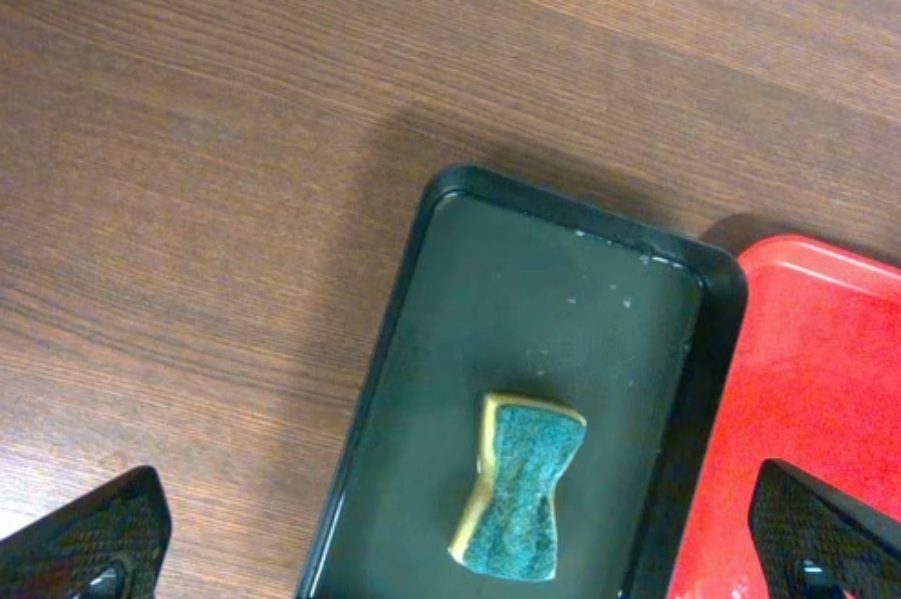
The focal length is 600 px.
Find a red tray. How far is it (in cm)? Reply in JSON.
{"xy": [887, 360], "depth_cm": 37.6}
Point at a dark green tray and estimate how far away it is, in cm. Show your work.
Pixel: (565, 305)
Edge pixels: (367, 383), (692, 487)
Size in the image = sqrt((692 - 367)**2 + (487 - 383)**2) = 341 px
Physical size ~ 18.9 cm
Distance from the camera = focal length * physical size / size in the image = 600 * 18.9 / 341 = 33.3 cm
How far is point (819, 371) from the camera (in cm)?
37.0
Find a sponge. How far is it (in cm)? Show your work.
Pixel: (532, 430)
Edge pixels: (499, 575), (536, 400)
Size in the image = sqrt((536 - 499)**2 + (575 - 400)**2) = 179 px
Physical size ~ 9.3 cm
Distance from the camera = focal length * physical size / size in the image = 600 * 9.3 / 179 = 31.2 cm
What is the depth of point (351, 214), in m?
0.344
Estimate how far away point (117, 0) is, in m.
0.337
